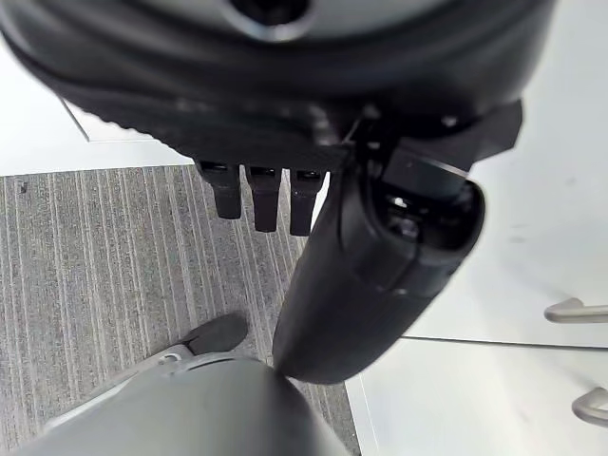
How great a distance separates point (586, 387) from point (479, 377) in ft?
0.33

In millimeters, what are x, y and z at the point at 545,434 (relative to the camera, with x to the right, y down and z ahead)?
(177, 152, 220)

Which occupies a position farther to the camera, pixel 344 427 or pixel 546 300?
pixel 344 427

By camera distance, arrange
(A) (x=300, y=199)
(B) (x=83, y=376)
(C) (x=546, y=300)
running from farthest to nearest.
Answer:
(B) (x=83, y=376) → (C) (x=546, y=300) → (A) (x=300, y=199)

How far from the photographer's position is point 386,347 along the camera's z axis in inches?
2.66

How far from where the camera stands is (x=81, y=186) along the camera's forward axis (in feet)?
1.80

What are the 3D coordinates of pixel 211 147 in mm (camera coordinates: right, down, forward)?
(-25, -22, 70)

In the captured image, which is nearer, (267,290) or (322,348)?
(322,348)

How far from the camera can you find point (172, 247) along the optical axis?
22.34 inches

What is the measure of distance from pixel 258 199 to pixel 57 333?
57.3 cm

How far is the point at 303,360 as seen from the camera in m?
0.08

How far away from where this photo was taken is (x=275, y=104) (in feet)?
0.17

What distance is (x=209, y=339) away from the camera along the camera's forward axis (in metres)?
0.54

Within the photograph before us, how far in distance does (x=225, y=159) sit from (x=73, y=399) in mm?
633

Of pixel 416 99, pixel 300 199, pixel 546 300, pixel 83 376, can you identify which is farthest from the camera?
pixel 83 376

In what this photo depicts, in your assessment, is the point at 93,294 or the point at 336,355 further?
the point at 93,294

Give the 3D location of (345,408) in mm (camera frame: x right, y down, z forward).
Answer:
(60, 355, 603)

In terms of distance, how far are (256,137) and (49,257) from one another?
2.128 feet

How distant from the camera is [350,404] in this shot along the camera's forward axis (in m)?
0.61

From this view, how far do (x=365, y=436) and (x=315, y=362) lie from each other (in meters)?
0.64

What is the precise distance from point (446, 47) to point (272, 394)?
9.6 cm

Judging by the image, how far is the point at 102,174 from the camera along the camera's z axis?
1.841 ft

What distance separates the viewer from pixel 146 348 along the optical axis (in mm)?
529
